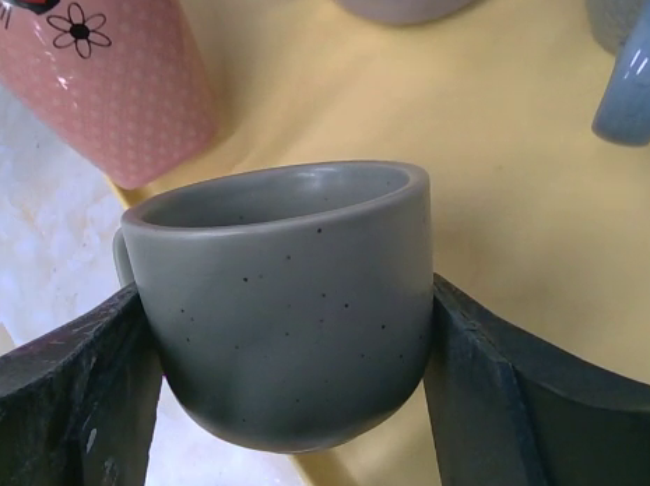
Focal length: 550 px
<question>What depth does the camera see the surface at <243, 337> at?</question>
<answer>3.7 inches</answer>
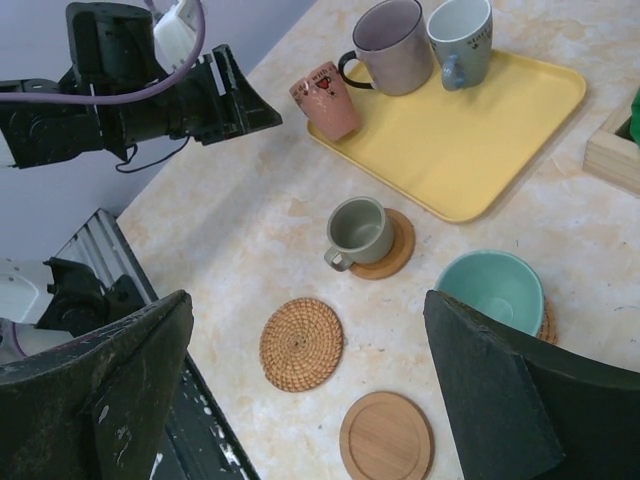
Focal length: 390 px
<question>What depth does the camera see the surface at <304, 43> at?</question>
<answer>27.5 inches</answer>
